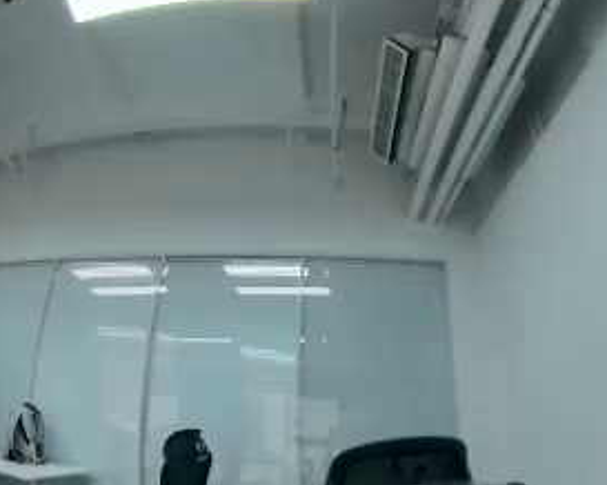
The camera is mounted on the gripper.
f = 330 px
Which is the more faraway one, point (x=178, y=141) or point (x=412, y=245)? Point (x=178, y=141).
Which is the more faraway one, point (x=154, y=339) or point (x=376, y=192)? Point (x=376, y=192).
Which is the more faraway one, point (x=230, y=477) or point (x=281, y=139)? Point (x=281, y=139).
